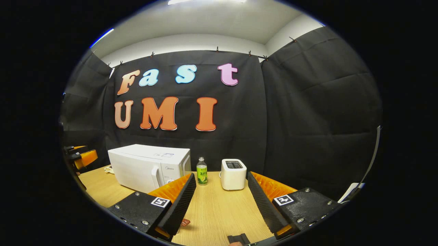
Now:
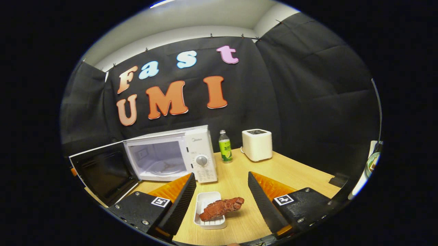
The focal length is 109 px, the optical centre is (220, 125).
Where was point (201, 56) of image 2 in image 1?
[200, 73]
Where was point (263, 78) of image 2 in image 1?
[258, 104]
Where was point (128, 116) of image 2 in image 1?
[122, 119]
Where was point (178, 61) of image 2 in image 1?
[177, 75]
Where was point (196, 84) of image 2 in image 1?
[189, 103]
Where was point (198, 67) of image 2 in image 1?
[194, 85]
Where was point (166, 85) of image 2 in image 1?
[161, 99]
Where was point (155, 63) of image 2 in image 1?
[156, 71]
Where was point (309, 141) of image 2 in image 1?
[290, 175]
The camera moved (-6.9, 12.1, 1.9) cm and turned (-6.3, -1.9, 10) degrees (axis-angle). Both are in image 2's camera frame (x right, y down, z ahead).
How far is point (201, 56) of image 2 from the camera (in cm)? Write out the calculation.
Match in image 1: (200, 73)
Lens distortion: too large to triangulate
Depth by eye ≈ 80.1 cm
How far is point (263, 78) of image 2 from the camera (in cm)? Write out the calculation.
Match in image 1: (258, 104)
Lens distortion: too large to triangulate
Depth by eye ≈ 86.3 cm
